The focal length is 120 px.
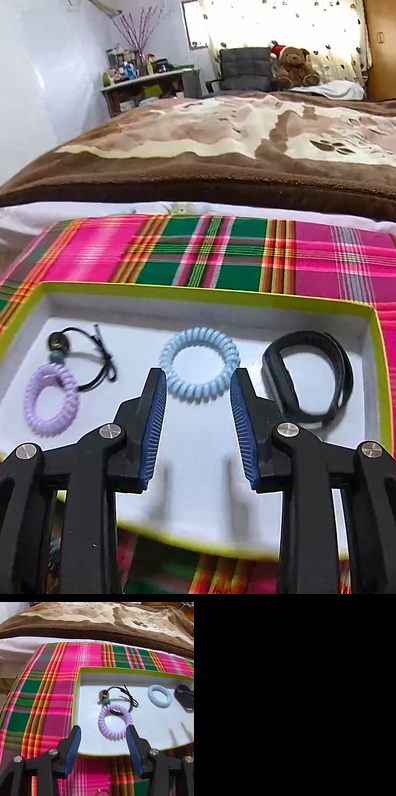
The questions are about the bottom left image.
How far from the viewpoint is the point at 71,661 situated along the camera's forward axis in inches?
10.73

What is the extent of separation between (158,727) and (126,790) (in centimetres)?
11.4

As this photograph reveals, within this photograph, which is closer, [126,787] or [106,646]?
[126,787]

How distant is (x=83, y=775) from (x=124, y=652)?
301 millimetres

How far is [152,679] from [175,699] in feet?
0.220

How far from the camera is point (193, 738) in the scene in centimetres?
17.2

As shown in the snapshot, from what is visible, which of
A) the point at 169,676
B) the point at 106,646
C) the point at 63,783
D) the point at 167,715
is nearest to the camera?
the point at 63,783

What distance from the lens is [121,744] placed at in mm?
166

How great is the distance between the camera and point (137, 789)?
12.7cm

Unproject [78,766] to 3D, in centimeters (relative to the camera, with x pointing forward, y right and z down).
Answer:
(14.5, -2.6, 9.0)

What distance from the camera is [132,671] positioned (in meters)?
0.226

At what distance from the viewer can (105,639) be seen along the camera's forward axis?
17.03 inches

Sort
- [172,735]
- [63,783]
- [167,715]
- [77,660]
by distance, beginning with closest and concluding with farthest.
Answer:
1. [63,783]
2. [172,735]
3. [167,715]
4. [77,660]

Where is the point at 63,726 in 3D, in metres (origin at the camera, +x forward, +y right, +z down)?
(0.178, -0.051, 0.041)

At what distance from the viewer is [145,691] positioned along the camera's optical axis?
0.759 ft

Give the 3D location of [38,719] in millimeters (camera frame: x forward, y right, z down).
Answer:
(179, -93, 33)

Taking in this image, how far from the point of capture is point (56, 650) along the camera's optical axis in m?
0.295

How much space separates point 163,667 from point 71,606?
3.203ft

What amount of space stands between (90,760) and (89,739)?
1.17 inches

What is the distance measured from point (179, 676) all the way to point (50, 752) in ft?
0.945

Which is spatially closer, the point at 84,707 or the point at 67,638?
the point at 84,707

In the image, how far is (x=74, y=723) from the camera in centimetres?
16.0

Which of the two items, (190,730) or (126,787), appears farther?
(190,730)
